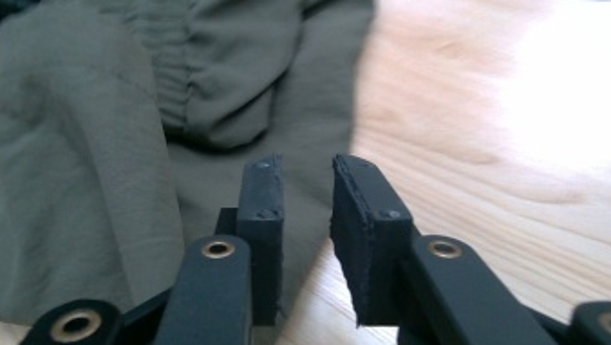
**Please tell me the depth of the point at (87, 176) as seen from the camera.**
Roughly 14.3 cm

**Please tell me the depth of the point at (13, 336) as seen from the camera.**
Roughly 14.5 cm

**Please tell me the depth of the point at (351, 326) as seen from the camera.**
Roughly 14.3 cm

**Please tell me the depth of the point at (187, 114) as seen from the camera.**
Roughly 17.6 cm

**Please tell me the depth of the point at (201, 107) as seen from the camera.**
Roughly 17.7 cm

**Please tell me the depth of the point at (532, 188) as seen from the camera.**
Roughly 16.7 cm

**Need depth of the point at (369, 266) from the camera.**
Roughly 7.7 cm

